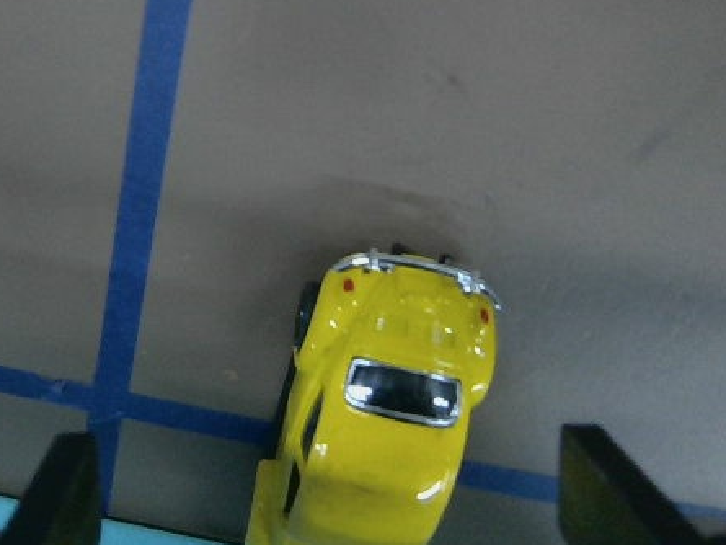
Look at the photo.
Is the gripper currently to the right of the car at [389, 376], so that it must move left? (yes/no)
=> no
